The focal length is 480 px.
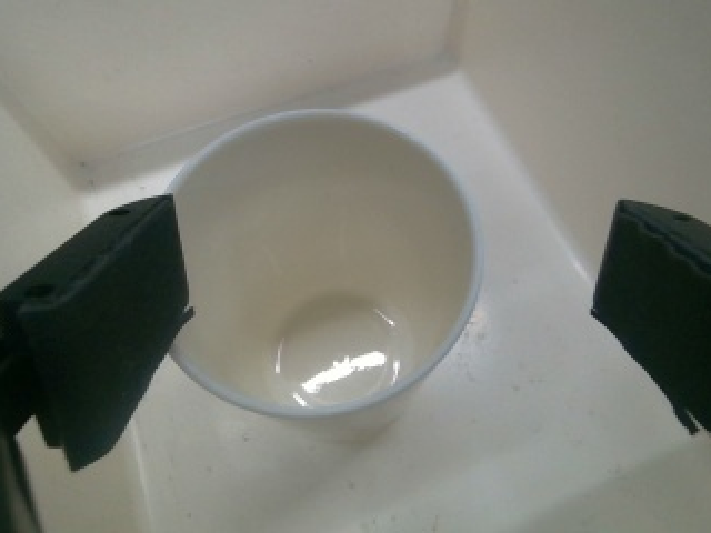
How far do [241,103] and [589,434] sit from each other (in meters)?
0.217

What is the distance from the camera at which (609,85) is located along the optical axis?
0.571 ft

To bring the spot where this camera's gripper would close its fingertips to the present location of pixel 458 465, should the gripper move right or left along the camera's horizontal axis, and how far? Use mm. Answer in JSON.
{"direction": "right", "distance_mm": 33}

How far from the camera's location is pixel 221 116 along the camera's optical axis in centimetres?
24.5

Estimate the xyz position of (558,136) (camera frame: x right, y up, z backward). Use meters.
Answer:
(0.087, 0.056, -0.206)

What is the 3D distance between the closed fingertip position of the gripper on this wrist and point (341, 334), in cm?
9.2

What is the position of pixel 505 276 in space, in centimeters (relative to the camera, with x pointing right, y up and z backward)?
(6.5, -0.4, -20.9)

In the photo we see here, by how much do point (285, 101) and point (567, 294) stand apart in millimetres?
167

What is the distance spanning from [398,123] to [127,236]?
19.0cm

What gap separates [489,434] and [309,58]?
19.0 centimetres

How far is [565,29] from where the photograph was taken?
0.603 ft

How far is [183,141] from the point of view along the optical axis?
240 mm

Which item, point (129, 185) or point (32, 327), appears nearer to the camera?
point (32, 327)

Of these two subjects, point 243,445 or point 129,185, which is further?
point 129,185

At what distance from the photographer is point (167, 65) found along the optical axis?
21.4 cm

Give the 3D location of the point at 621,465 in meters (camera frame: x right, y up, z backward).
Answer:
(0.099, -0.074, -0.177)

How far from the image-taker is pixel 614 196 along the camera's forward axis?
0.616ft

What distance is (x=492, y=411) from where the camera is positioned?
0.185m

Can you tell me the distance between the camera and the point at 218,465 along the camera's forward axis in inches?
7.00

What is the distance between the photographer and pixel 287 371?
0.187m

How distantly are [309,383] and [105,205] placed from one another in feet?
0.425

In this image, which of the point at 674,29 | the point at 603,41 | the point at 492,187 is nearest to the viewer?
the point at 674,29

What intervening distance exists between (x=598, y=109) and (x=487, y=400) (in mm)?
119

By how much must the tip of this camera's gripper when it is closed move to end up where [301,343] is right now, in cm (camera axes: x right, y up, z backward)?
(-2.7, -3.5, -8.4)

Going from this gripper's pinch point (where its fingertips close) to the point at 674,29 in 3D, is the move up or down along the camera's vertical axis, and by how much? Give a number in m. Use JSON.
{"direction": "up", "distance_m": 0.068}

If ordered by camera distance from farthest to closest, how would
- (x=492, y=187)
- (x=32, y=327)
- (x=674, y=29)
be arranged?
(x=492, y=187) → (x=674, y=29) → (x=32, y=327)

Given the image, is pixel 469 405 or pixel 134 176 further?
pixel 134 176
